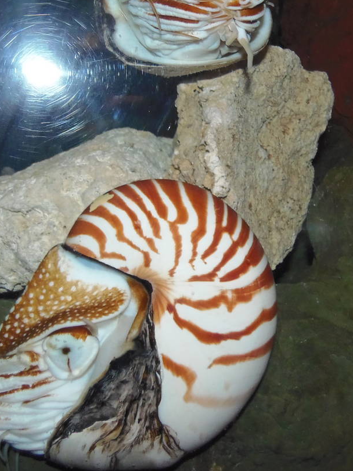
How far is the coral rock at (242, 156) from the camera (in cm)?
54.5
